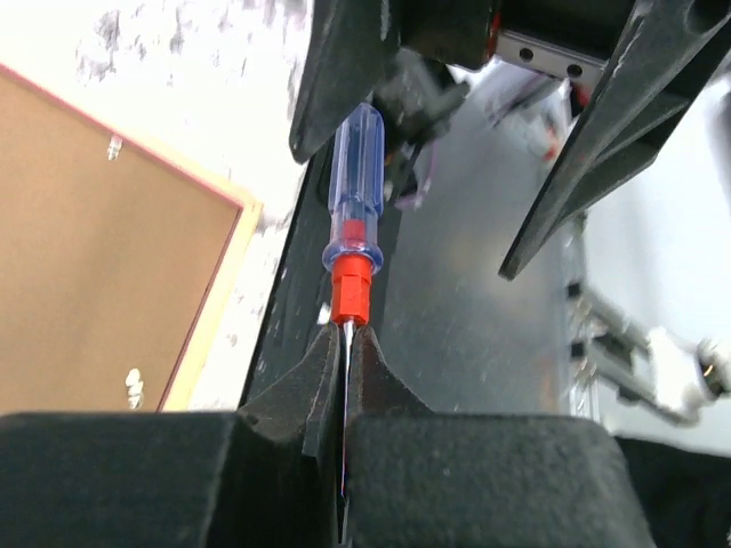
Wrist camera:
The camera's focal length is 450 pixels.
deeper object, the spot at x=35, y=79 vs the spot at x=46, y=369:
the spot at x=35, y=79
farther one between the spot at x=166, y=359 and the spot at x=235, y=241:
the spot at x=235, y=241
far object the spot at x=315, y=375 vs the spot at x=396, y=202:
the spot at x=396, y=202
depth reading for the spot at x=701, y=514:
81 cm
